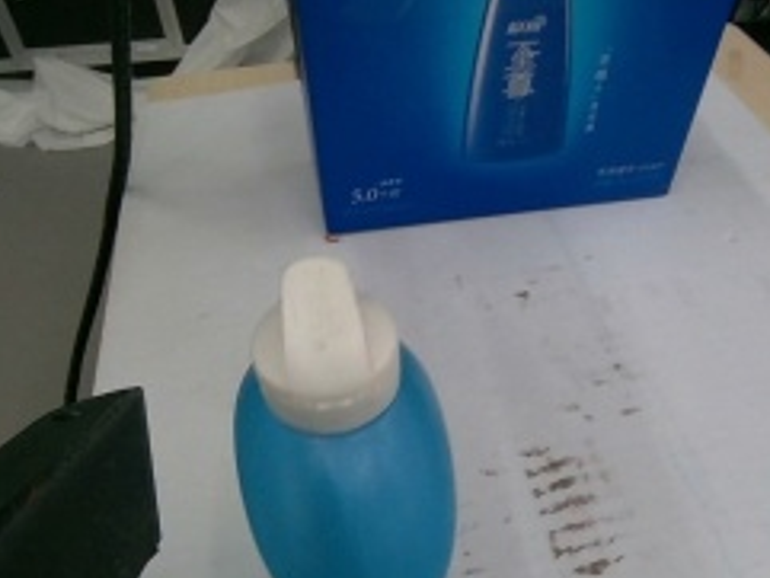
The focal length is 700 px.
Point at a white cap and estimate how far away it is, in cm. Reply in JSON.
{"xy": [327, 336], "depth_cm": 14.3}
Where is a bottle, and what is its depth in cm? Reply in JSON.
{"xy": [340, 429], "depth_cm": 15.1}
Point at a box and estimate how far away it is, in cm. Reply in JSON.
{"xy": [500, 103], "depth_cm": 41.4}
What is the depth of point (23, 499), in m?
0.066
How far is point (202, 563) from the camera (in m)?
0.320
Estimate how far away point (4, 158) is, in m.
1.739
